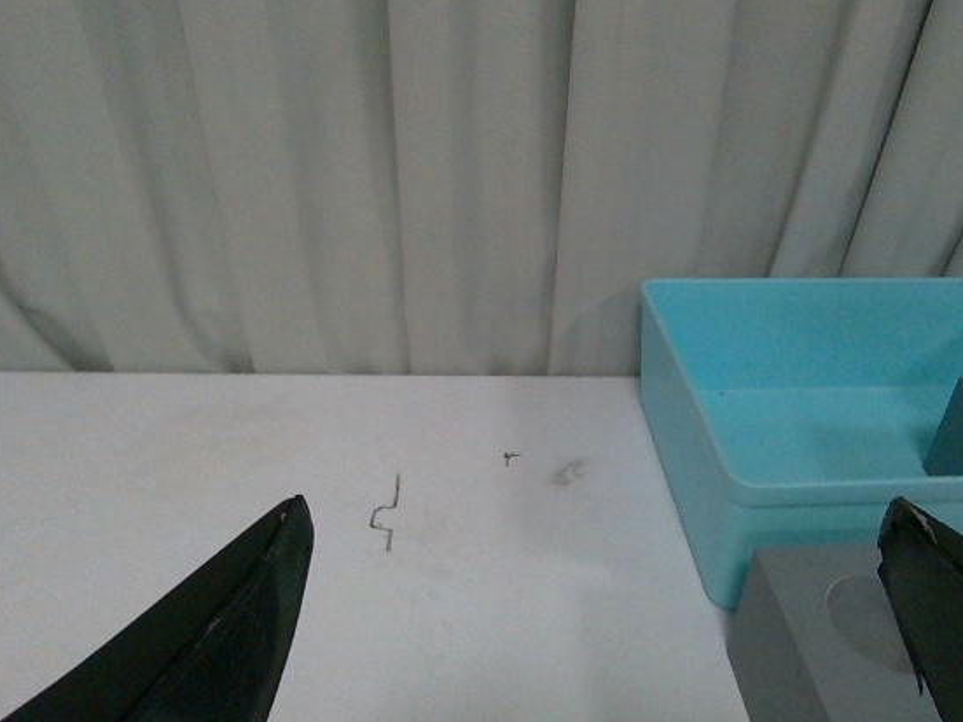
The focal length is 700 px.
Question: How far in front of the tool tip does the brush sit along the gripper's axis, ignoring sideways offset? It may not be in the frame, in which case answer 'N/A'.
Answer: N/A

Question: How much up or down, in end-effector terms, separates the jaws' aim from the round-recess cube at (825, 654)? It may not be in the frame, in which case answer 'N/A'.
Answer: 17.4 centimetres down

